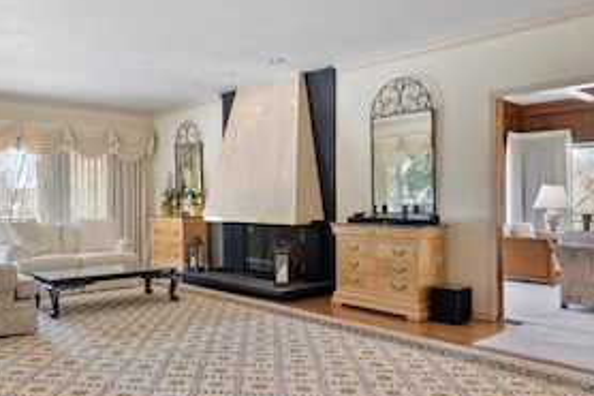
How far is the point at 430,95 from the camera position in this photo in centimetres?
593

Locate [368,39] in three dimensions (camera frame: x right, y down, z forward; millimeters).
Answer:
(680, -1560, 5710)

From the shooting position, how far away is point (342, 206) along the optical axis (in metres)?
6.84

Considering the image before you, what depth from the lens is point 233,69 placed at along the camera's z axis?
6803mm

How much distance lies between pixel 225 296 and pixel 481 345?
10.2 ft

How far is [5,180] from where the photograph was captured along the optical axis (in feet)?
26.4

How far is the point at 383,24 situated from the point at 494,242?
7.40 feet

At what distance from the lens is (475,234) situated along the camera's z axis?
221 inches

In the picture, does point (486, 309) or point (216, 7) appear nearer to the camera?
point (216, 7)

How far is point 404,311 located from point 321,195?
1.96 meters

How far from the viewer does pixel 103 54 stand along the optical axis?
5873 millimetres

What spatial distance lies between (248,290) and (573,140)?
20.3ft

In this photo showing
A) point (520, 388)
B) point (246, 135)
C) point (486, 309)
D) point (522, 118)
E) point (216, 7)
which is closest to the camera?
point (520, 388)

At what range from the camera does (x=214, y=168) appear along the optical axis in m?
8.20

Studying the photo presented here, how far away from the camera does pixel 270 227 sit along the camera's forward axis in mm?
7519

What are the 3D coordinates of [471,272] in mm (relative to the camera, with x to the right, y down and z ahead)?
(1650, 720, 5650)

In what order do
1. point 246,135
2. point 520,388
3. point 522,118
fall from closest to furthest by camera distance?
point 520,388 → point 246,135 → point 522,118

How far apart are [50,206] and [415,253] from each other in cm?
566

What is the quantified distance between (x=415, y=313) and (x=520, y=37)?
8.80 ft

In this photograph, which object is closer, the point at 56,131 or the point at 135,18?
the point at 135,18

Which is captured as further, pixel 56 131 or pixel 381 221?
pixel 56 131

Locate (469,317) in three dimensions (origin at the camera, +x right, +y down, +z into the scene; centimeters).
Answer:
(157, 111, 544)

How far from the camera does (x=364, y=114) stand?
21.4ft
